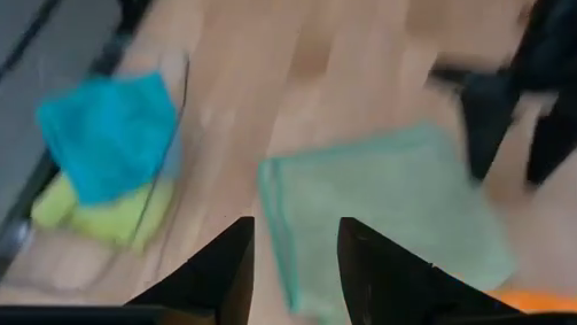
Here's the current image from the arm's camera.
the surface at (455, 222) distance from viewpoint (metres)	0.383
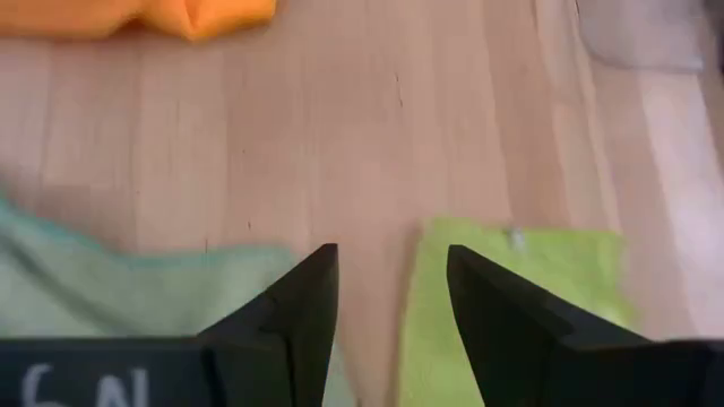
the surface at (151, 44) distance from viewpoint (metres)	0.220
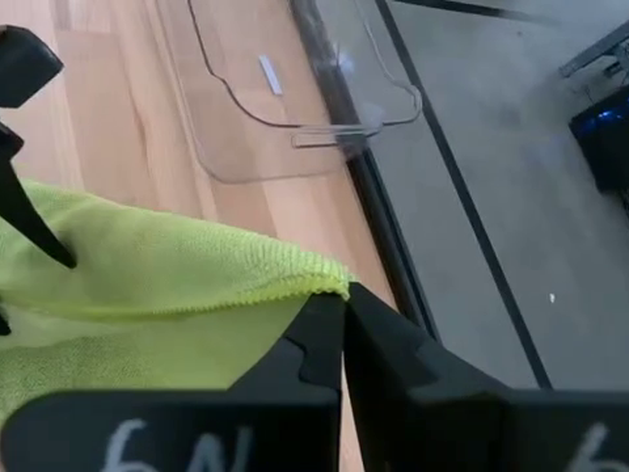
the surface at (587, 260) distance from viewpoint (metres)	2.120
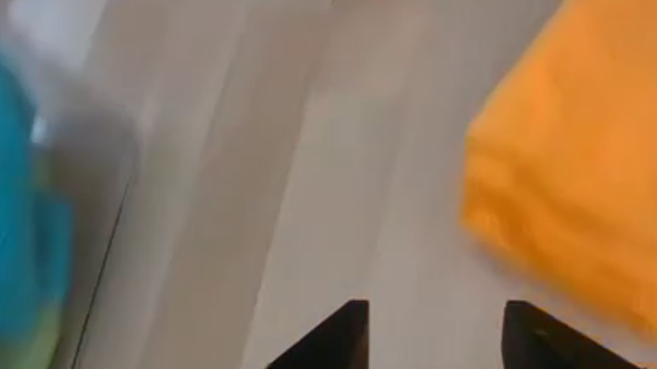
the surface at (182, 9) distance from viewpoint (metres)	0.319
